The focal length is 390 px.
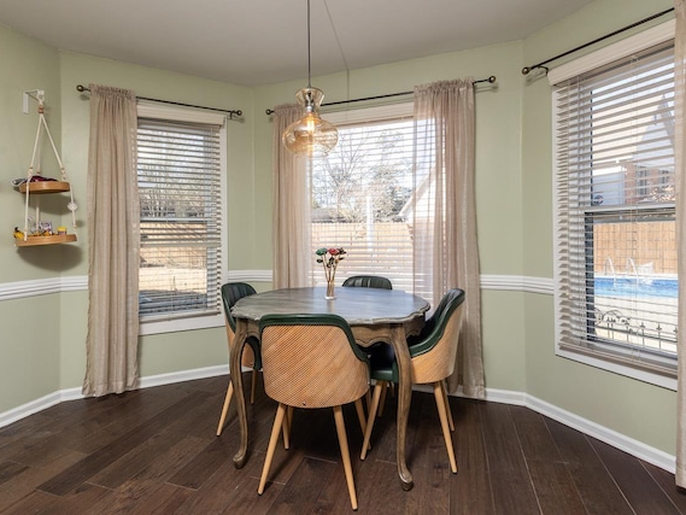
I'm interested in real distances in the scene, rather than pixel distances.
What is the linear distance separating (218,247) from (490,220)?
233 cm

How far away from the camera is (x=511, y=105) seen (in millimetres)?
2870

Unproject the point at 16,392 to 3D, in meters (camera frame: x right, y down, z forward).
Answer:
(-2.23, 0.92, 2.59)

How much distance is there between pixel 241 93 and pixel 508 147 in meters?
2.38

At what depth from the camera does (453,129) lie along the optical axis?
2.90 meters

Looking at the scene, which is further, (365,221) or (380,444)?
(365,221)

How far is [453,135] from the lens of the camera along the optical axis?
291 cm

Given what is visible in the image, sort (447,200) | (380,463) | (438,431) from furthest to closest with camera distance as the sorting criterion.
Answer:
(447,200) → (438,431) → (380,463)

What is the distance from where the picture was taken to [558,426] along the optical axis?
255cm

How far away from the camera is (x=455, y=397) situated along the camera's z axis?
3.00 metres

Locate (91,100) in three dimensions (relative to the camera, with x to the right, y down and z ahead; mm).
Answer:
(-1914, -1190, 2899)

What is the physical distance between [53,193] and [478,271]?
319 cm

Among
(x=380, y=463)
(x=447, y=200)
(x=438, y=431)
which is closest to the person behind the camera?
(x=380, y=463)

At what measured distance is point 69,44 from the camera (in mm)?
2789

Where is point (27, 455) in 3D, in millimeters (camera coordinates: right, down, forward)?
(-1790, 1120, 2154)

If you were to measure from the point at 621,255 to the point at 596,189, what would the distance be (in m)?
0.43

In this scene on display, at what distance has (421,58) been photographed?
3090 millimetres

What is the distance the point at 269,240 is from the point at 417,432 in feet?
6.83

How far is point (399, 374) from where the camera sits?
6.27ft

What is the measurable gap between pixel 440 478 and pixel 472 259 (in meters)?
1.49

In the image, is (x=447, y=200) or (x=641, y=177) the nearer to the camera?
(x=641, y=177)

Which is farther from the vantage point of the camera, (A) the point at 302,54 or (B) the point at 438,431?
(A) the point at 302,54

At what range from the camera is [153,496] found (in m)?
1.81
